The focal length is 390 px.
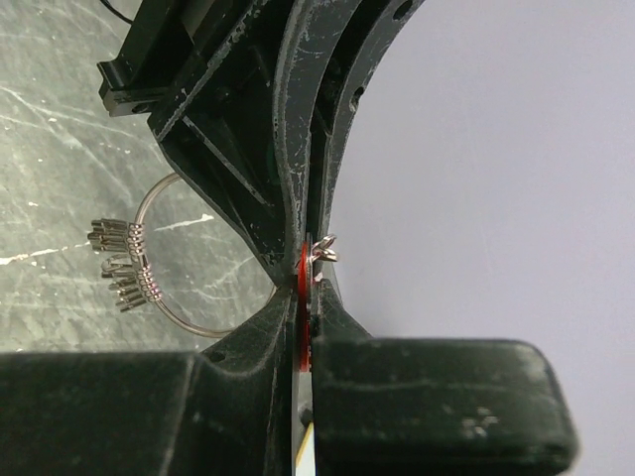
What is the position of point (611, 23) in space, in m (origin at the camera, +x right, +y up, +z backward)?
(0.390, 0.289, -0.526)

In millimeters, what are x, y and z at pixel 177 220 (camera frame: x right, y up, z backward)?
(-197, 19, -518)

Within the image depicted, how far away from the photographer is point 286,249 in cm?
15.6

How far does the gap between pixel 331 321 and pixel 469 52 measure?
0.658 meters

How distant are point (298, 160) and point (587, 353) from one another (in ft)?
2.238

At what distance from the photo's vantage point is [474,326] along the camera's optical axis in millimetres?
710

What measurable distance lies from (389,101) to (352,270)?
0.343 metres

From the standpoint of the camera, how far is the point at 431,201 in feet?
2.327

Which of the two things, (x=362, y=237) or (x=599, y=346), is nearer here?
(x=599, y=346)

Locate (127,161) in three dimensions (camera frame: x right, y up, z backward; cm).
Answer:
(-24.1, 9.0, -47.3)

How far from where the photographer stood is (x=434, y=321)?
75.0cm

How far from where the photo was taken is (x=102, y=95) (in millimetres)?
135

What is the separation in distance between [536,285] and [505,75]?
34.1cm

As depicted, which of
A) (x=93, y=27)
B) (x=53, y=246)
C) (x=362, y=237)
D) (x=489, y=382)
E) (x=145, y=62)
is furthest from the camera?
(x=362, y=237)

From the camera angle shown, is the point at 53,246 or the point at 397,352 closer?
the point at 397,352

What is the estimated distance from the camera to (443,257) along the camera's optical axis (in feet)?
2.354

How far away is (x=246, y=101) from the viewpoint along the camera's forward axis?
0.137m

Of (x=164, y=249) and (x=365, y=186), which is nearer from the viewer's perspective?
(x=164, y=249)

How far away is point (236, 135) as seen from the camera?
14.6cm

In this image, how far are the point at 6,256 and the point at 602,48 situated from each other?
2.486 feet

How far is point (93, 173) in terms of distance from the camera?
1.434 feet

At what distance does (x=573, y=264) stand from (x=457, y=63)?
37.2 cm

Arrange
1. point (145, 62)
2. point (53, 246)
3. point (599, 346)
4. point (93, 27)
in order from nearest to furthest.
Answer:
point (145, 62) < point (53, 246) < point (93, 27) < point (599, 346)
